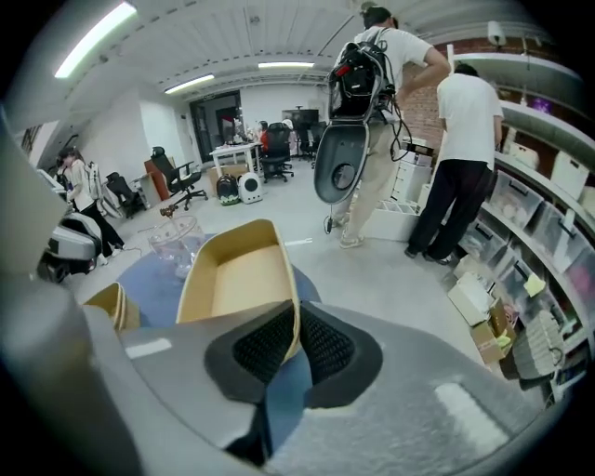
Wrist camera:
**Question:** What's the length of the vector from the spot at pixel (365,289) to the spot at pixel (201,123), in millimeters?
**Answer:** 6377mm

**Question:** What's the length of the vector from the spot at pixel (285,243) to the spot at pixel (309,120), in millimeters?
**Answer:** 4299mm

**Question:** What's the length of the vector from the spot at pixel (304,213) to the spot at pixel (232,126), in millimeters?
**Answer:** 2287mm

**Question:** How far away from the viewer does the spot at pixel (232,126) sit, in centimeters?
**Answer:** 215.3cm

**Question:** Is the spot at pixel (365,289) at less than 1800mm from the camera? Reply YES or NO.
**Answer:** YES

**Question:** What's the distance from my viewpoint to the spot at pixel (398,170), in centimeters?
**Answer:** 157.8cm

